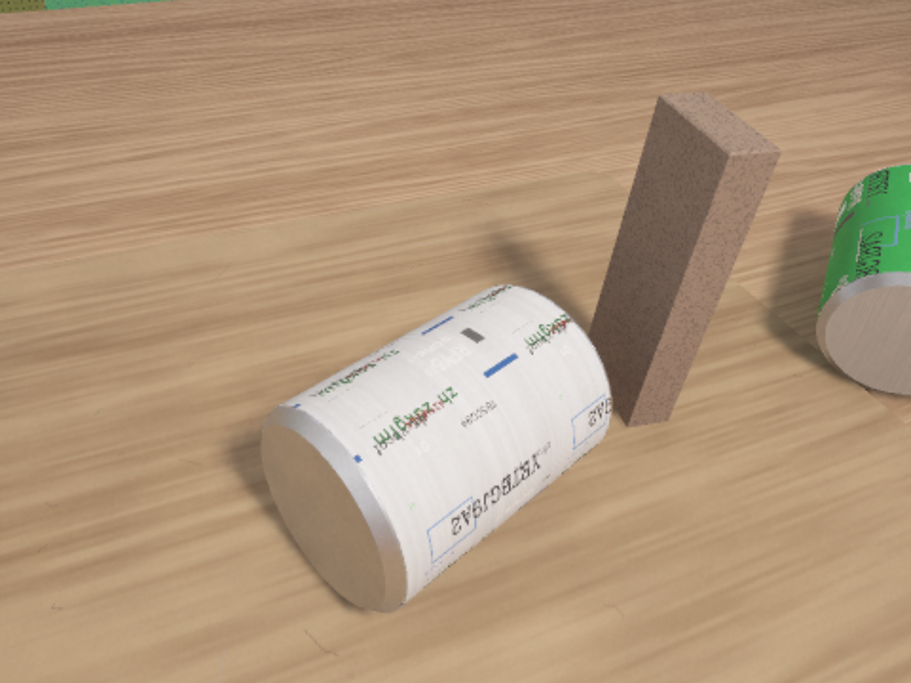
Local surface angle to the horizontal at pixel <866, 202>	54°
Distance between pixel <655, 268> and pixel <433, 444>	12.4 cm
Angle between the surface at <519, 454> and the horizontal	61°
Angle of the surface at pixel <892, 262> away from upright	62°
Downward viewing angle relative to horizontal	42°
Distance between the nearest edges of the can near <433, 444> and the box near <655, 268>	3.5 cm
